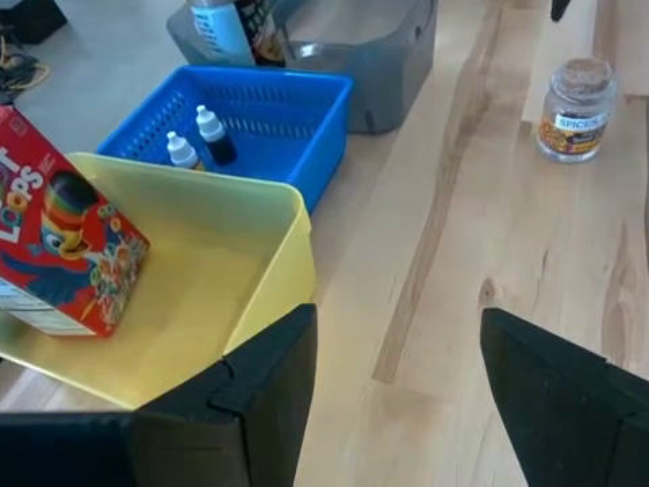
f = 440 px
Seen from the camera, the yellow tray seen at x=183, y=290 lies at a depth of 29.3 cm.
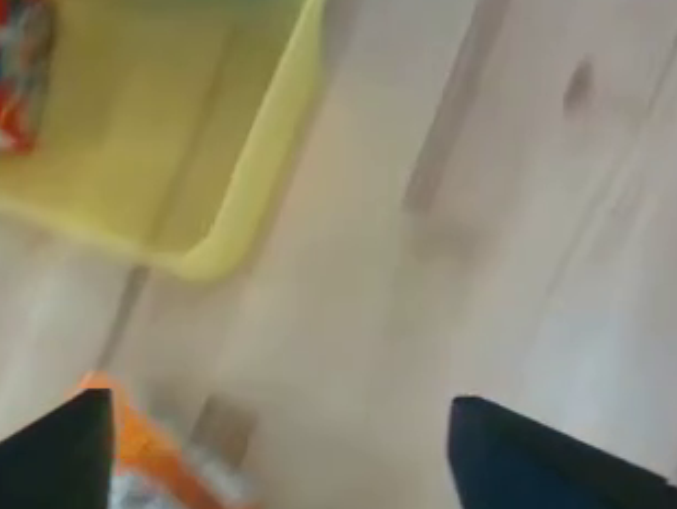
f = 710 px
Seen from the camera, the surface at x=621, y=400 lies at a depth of 26.6 cm.
